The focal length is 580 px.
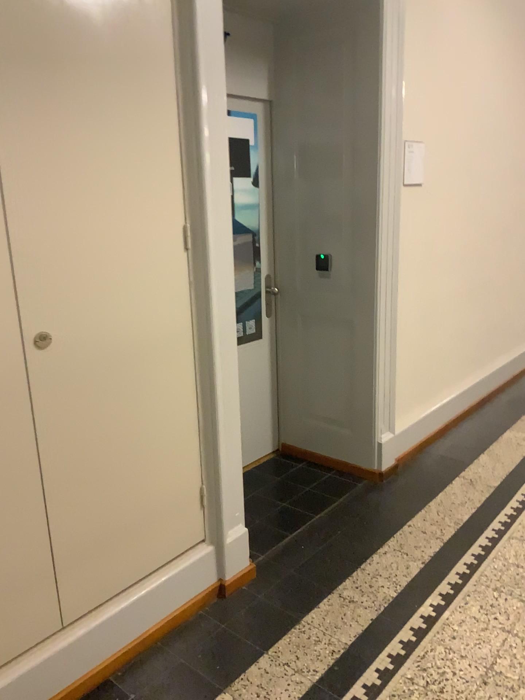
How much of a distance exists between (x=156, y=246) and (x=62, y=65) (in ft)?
1.84

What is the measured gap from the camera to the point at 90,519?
179 centimetres

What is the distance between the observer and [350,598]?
7.23 ft

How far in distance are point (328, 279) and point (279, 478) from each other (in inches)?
44.0

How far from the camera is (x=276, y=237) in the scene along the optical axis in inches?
126

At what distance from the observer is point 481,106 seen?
365 cm

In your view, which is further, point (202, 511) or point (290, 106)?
point (290, 106)

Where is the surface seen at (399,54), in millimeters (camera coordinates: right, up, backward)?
(649, 1354, -2736)

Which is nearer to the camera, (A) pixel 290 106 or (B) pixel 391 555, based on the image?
(B) pixel 391 555

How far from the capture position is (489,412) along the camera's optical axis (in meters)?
4.00

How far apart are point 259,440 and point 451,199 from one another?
1.82 m

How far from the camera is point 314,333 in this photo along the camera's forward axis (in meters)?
3.21

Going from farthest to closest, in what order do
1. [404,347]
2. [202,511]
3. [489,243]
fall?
[489,243], [404,347], [202,511]

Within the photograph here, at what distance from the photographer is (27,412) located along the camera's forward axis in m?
1.58

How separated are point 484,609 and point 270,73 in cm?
264

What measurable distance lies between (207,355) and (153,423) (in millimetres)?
309

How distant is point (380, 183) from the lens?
2.81 m

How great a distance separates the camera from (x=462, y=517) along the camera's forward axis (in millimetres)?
2725

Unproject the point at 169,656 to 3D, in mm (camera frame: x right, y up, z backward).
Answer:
(-307, -1049, -1943)

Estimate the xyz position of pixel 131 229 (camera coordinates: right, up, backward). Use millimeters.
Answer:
(-394, 341, -1760)

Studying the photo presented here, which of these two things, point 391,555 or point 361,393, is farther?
point 361,393

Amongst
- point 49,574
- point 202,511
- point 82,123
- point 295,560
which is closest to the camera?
point 82,123

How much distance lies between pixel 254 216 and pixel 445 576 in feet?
6.58
